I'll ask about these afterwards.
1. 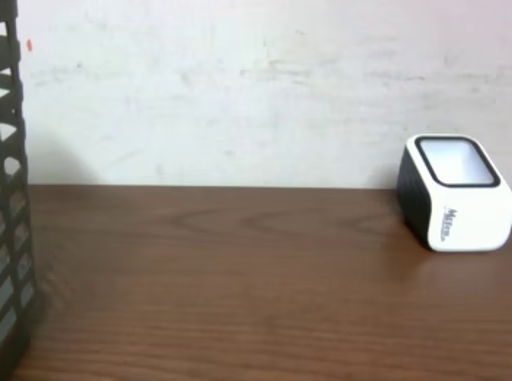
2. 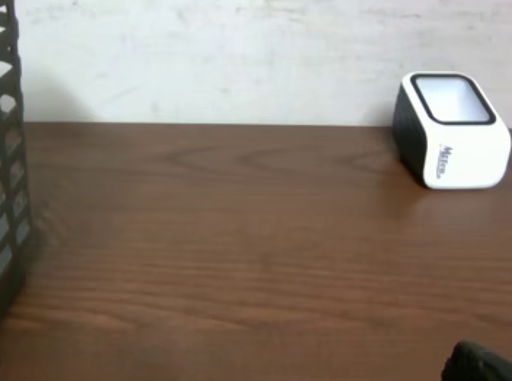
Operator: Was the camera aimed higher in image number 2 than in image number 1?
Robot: No
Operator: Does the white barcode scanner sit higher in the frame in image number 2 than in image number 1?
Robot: Yes
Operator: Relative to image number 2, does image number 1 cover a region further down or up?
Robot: Up
